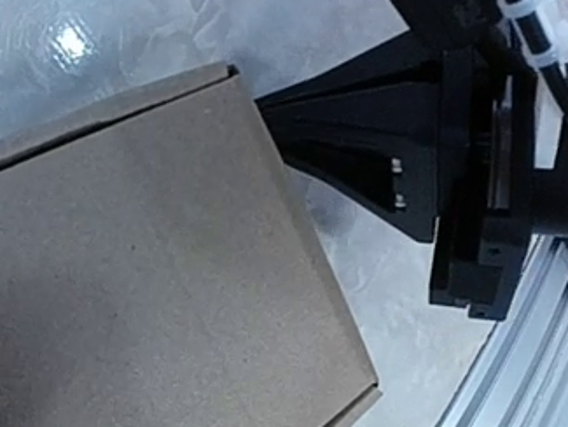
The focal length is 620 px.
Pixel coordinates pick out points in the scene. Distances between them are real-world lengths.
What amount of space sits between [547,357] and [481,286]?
20.8 cm

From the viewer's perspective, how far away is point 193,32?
0.24m

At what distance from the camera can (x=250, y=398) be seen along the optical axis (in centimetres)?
15.7

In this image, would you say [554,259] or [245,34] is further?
[554,259]

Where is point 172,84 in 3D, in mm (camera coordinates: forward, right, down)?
(159, -29, -34)

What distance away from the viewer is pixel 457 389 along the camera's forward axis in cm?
29.5

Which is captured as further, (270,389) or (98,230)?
(270,389)

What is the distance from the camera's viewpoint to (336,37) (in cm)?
28.7

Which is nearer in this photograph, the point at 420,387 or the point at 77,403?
the point at 77,403

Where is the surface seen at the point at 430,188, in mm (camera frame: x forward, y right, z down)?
(191, 46, -8)

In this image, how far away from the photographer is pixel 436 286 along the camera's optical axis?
19.8 centimetres

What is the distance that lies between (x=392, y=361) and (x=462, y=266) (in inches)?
4.25

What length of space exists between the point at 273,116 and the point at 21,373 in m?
0.12

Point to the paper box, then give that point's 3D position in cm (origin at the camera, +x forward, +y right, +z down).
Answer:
[130, 303], at (14.2, -3.6, 2.2)

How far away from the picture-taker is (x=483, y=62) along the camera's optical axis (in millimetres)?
177

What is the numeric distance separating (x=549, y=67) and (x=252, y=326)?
0.322ft

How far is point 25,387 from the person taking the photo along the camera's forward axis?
0.12 m

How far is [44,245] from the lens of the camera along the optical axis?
132 millimetres
